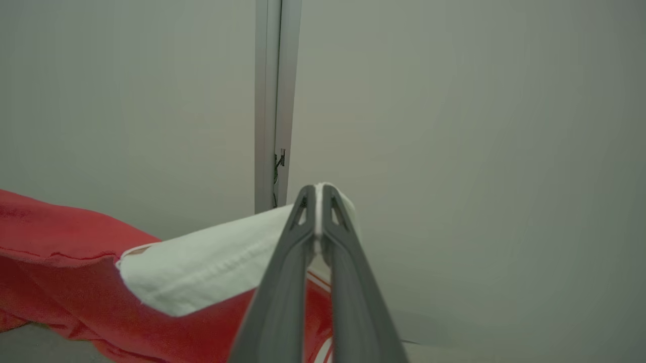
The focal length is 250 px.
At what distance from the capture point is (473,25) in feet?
1.13

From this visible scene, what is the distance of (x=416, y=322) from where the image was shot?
22.37 inches

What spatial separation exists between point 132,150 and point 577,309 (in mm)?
975

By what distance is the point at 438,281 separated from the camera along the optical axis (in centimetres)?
51.9

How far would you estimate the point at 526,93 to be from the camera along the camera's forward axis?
1.202 feet

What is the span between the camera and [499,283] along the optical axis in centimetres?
50.2

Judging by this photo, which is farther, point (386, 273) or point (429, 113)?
point (386, 273)

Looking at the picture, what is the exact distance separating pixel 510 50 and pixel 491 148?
148 millimetres

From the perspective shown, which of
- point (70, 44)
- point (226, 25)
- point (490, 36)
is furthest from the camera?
point (70, 44)

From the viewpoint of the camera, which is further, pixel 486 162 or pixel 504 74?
pixel 486 162

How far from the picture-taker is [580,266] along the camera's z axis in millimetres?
464

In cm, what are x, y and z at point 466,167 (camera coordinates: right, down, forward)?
(24.9, -1.9, 42.0)

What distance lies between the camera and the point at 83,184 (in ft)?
1.75

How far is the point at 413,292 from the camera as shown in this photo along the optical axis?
54.0 cm

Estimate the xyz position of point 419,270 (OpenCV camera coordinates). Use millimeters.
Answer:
(206, 195, 515)

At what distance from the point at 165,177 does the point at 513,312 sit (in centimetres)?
79.7

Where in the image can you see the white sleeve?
[212,261]

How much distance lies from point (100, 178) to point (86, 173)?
1.37 inches
